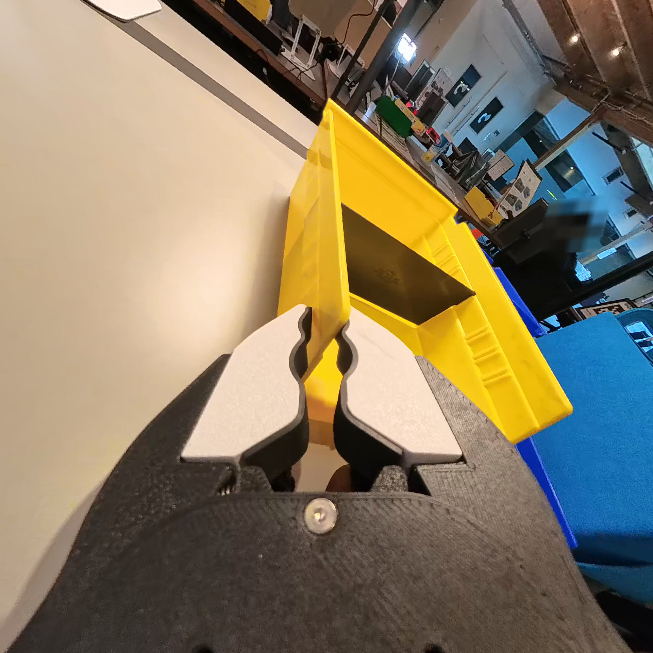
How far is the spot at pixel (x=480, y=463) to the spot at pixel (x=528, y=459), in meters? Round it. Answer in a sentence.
A straight line from the spot at pixel (x=480, y=463) to the spot at pixel (x=528, y=459) would be 0.48 meters long.
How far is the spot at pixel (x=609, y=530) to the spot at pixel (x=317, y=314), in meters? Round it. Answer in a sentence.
A straight line from the spot at pixel (x=609, y=530) to the spot at pixel (x=317, y=314) would be 0.53 meters long.
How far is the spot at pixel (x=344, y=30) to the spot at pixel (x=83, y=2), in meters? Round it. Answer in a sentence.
A straight line from the spot at pixel (x=344, y=30) to the spot at pixel (x=83, y=2) would be 1.76 meters long.
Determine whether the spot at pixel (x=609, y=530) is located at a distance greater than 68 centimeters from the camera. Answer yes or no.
no
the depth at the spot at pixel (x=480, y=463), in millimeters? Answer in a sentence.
Relative to the camera, the spot at pixel (x=480, y=463) sits at a depth of 62 millimeters.
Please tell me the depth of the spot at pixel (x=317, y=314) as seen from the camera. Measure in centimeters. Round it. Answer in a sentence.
Measured from the camera, the spot at pixel (x=317, y=314) is 14 centimeters away.
